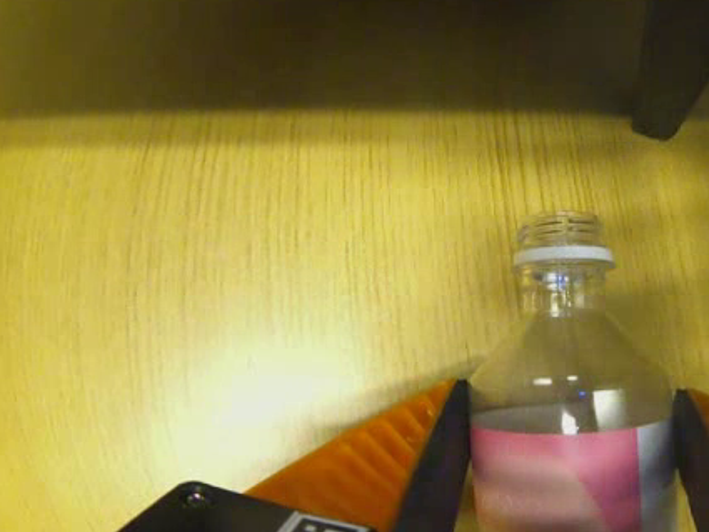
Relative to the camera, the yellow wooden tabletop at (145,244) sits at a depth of 19.4 centimetres.
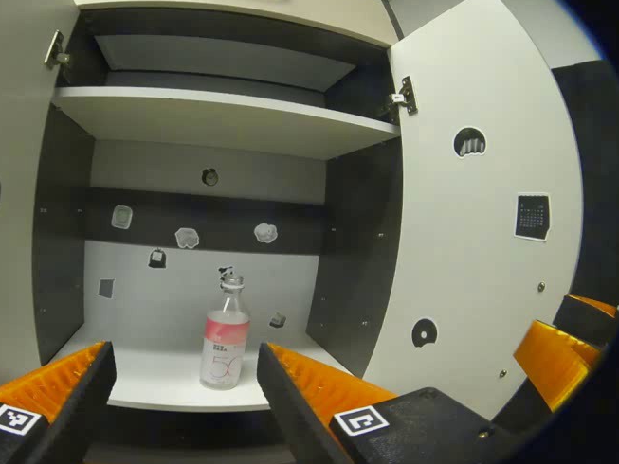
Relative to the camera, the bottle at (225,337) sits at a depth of 36.8 centimetres.
